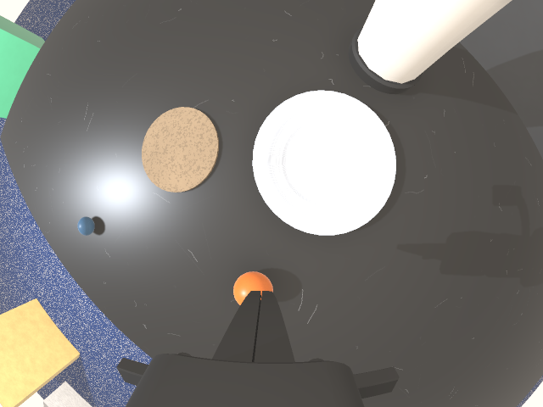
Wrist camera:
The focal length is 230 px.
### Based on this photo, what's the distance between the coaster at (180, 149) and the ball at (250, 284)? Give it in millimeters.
158 millimeters

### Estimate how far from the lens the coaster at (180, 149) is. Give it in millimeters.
234 millimeters

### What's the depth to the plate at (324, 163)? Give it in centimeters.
22.5 centimeters

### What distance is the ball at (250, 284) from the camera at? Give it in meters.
0.206 meters

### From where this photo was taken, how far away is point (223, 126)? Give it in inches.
9.2 inches

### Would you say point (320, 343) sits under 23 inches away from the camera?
Yes

